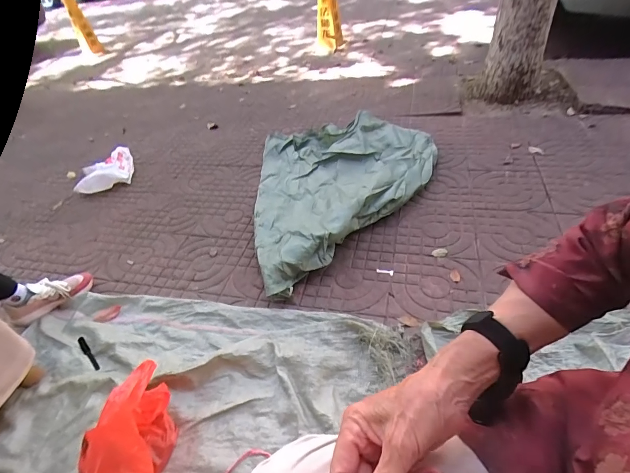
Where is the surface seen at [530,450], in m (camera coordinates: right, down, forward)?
(0.189, 0.188, 0.311)

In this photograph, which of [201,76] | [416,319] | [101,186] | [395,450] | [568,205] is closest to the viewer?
[395,450]

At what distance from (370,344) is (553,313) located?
1.727 ft

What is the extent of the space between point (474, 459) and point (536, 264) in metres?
0.189

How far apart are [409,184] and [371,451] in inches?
40.02

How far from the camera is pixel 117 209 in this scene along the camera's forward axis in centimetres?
136.6

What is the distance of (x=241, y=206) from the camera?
1.297 metres

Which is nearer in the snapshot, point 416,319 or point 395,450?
point 395,450

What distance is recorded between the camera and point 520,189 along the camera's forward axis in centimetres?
123.1

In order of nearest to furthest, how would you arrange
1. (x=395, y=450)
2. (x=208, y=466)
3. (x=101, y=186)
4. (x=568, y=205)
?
1. (x=395, y=450)
2. (x=208, y=466)
3. (x=568, y=205)
4. (x=101, y=186)

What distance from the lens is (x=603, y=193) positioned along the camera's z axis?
116.6cm

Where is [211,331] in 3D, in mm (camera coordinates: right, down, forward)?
(-271, 249, 928)

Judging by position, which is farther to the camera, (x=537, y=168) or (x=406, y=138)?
(x=406, y=138)

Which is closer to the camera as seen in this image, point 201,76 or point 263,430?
point 263,430

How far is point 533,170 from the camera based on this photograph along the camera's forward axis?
1.290 metres

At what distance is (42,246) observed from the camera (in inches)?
50.07

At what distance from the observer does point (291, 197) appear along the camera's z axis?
1.300 meters

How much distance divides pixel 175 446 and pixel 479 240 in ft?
3.135

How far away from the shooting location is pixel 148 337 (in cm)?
93.5

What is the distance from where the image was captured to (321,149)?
4.748 ft

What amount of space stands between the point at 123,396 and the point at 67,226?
971 millimetres

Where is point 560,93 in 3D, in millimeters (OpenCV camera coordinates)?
(1124, -656, 1621)

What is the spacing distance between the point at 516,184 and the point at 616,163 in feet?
1.275
